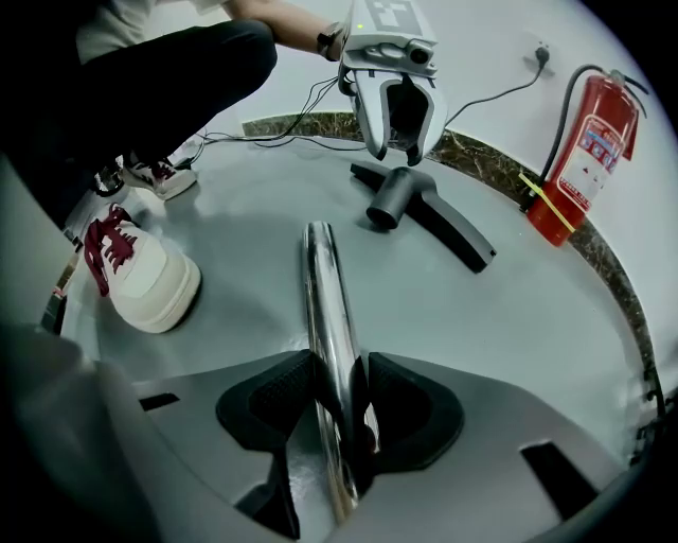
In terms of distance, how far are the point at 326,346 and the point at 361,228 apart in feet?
0.482

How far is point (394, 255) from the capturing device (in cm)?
17.2

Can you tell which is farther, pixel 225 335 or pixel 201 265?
pixel 201 265

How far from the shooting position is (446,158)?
361 millimetres

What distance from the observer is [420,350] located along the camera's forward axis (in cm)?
11.6

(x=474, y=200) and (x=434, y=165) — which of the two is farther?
(x=434, y=165)

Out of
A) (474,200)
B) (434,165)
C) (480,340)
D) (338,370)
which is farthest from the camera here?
(434,165)

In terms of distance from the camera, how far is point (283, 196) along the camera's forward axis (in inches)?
9.64

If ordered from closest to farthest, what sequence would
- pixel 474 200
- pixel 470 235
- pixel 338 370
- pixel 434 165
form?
pixel 338 370
pixel 470 235
pixel 474 200
pixel 434 165

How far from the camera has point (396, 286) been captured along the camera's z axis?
0.491 feet

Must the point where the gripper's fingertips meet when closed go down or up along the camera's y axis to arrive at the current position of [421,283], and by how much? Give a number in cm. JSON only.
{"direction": "up", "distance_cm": 4.2}

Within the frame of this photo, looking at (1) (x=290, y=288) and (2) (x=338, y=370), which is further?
(1) (x=290, y=288)

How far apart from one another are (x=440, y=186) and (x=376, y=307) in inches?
12.57

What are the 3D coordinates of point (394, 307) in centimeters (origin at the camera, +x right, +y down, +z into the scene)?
(5.0, 3.0, 13.8)

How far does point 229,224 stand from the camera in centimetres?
20.9

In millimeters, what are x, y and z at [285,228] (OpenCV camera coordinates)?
(-70, -58, 198)

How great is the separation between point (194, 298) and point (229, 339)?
7.3 centimetres

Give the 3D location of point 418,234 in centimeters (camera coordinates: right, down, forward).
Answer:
(10.3, -5.0, 19.2)

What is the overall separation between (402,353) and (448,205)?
195mm

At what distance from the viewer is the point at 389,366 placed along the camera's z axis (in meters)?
0.076

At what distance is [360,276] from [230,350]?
138mm

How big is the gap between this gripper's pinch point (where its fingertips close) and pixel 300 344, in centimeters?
2.8

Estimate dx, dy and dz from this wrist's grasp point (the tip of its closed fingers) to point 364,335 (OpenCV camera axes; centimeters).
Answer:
(2.8, -0.2, 1.8)

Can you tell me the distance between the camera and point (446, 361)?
109 millimetres

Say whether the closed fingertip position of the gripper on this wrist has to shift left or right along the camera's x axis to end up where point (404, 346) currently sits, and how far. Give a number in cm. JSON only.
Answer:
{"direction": "right", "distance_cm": 6.0}

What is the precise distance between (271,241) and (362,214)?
126 millimetres

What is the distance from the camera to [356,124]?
0.428 m
